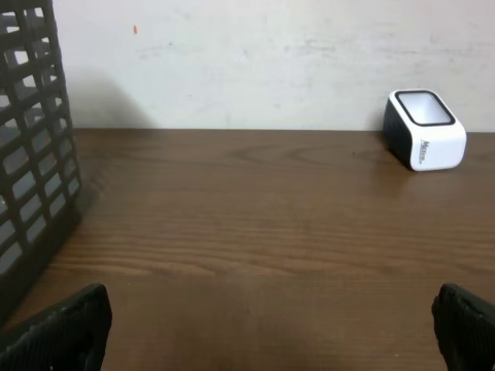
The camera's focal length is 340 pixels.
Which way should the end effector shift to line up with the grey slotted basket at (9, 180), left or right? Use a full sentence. The lateral correction needed for the grey slotted basket at (9, 180) is to the left.
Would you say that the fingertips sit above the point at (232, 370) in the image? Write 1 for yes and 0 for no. 1.
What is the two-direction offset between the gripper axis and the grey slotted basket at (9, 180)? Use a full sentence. It's 19.9 centimetres to the left and 3.6 centimetres down in the gripper's frame.
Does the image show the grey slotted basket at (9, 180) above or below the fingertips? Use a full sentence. In the image, the grey slotted basket at (9, 180) is above the fingertips.
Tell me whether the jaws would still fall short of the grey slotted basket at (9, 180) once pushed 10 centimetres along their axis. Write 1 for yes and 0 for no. 1
